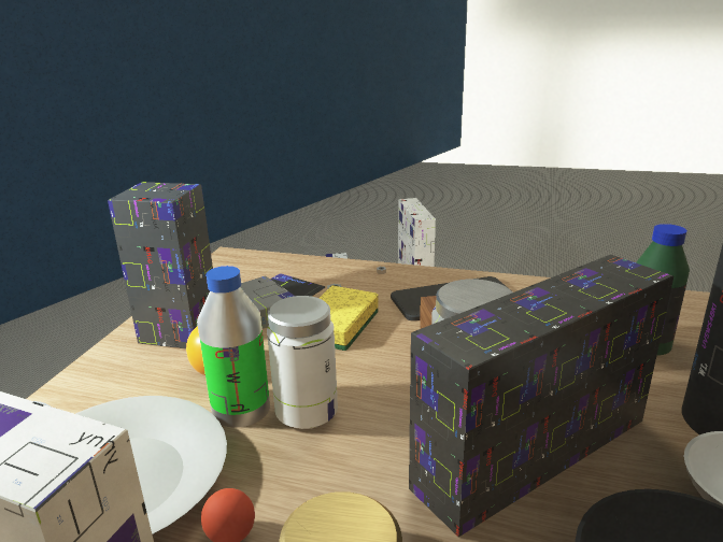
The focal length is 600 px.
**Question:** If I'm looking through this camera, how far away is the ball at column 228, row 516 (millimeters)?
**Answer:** Roughly 425 millimeters

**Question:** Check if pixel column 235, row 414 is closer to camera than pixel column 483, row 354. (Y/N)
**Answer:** N

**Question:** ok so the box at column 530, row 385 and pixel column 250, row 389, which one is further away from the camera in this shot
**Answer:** Pixel column 250, row 389

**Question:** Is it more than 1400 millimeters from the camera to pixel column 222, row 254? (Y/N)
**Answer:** N

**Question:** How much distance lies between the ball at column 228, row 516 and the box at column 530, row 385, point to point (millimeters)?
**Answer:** Roughly 237 millimeters

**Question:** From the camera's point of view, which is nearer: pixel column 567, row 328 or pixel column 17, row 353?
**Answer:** Pixel column 567, row 328

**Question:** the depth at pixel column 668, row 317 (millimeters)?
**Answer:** Roughly 647 millimeters

